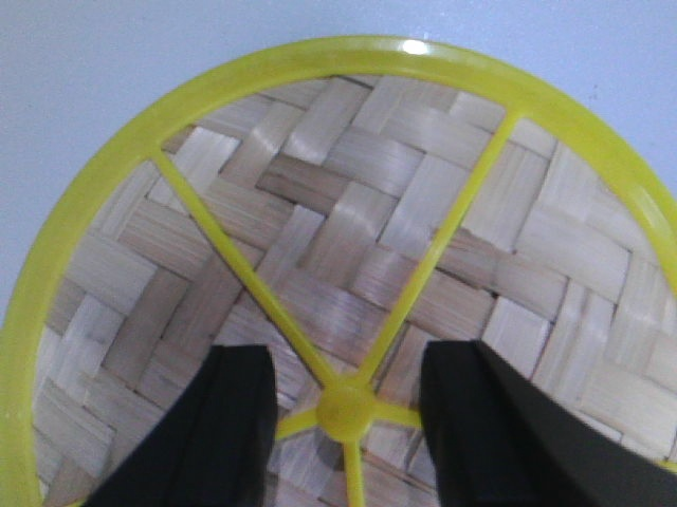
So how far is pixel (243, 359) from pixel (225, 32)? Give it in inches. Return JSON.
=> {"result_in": 10.4}
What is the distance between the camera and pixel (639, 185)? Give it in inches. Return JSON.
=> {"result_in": 6.7}
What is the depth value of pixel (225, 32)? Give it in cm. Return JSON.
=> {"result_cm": 31.5}
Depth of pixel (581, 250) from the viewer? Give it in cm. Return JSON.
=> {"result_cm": 16.8}
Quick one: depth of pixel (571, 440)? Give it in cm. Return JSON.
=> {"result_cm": 7.5}
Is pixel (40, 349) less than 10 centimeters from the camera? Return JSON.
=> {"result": false}
